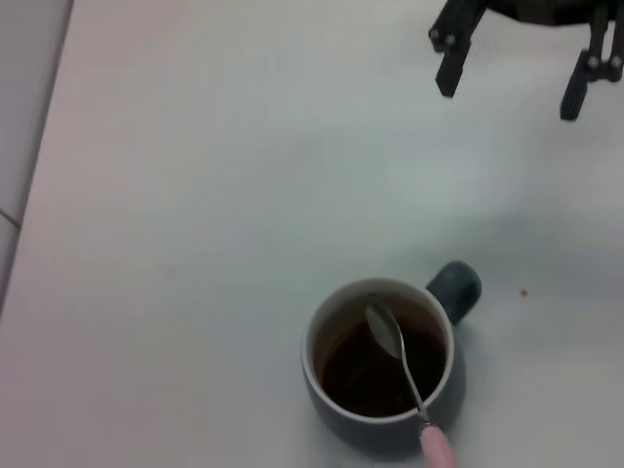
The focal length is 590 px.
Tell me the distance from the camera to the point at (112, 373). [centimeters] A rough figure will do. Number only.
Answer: 43
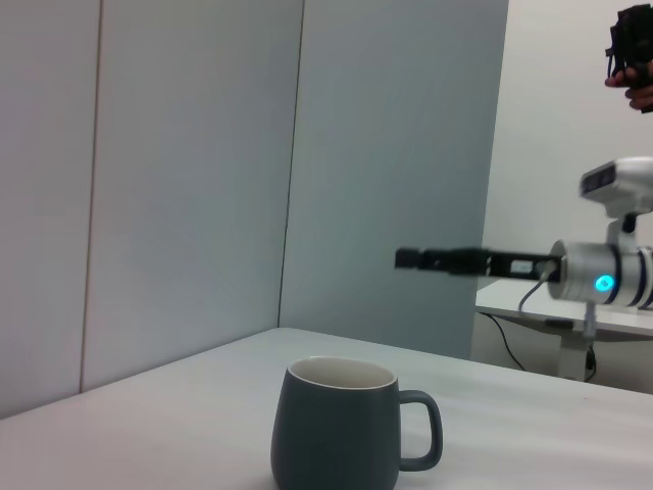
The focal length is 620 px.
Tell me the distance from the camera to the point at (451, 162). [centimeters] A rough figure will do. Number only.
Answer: 107
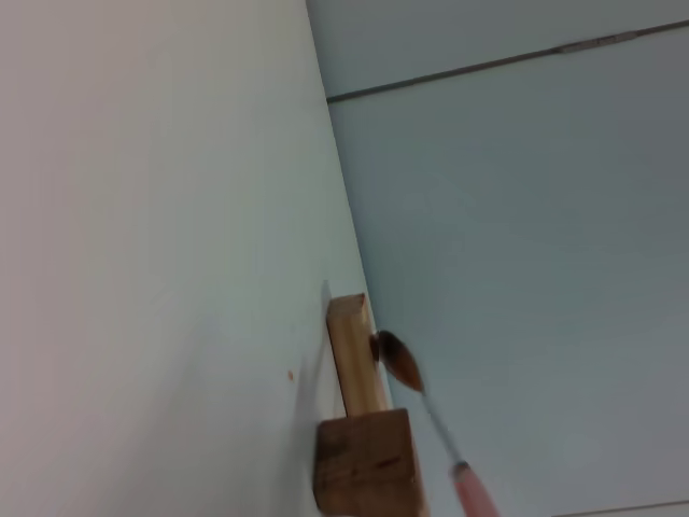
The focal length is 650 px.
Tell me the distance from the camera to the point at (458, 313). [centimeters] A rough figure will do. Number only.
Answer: 52
